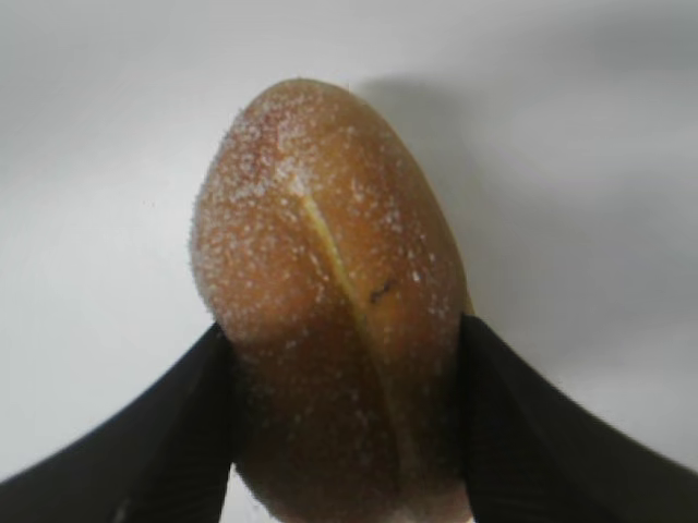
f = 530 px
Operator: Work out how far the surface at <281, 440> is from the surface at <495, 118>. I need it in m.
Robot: 0.125 m
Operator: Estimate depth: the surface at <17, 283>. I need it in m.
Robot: 0.207 m
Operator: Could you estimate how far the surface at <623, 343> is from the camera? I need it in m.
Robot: 0.190 m
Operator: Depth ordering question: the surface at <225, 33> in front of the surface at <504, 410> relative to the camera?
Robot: No
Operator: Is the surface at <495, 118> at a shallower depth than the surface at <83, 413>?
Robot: Yes
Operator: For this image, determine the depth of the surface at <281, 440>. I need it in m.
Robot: 0.103 m
